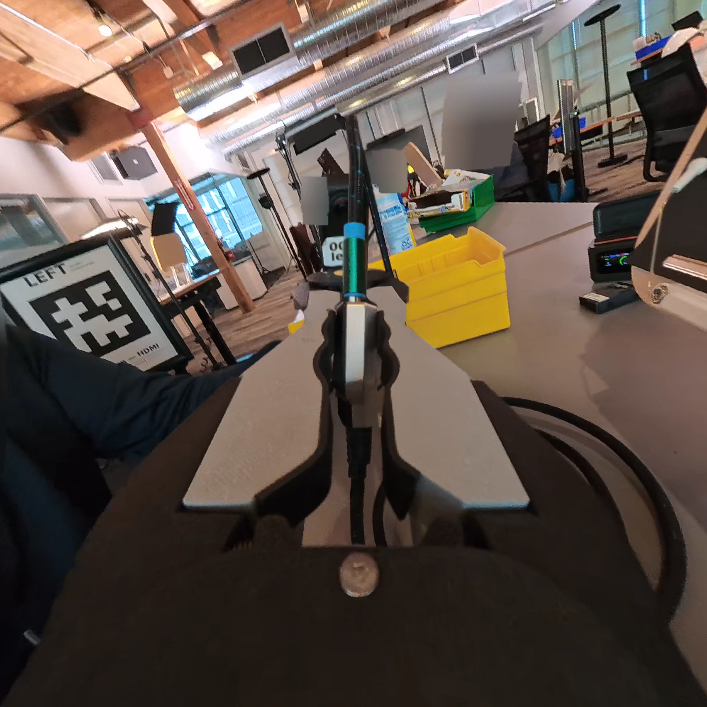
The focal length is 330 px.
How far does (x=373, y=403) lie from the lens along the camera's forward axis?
0.14 metres

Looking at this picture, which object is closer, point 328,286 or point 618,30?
point 328,286

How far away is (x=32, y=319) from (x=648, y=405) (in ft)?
3.11

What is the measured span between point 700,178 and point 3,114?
240.60 inches

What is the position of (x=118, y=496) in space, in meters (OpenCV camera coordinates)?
(-0.045, 0.027, 0.066)

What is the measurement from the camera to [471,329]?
424 millimetres

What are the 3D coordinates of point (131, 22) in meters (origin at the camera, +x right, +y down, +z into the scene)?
(-2.329, -3.504, 3.458)

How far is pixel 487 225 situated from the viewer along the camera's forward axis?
3.212 ft

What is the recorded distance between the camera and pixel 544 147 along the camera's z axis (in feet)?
6.51

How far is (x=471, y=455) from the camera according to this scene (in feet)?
0.24

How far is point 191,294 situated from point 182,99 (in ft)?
9.71

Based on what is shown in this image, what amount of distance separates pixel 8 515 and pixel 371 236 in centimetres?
147.5

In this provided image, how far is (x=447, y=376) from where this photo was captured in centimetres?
9.6

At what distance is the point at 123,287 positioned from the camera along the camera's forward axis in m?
0.71

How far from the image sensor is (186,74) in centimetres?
408.4

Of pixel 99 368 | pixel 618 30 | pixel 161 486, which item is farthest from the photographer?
pixel 618 30

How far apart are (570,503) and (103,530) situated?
0.280ft

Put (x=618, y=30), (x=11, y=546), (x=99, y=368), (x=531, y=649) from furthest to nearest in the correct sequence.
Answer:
(x=618, y=30), (x=99, y=368), (x=11, y=546), (x=531, y=649)

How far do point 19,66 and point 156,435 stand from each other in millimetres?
5268

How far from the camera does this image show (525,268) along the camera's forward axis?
0.58m

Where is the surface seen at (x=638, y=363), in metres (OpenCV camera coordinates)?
(0.251, 0.008, 0.289)

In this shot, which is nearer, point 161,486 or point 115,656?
point 115,656

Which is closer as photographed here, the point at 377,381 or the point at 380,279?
the point at 377,381
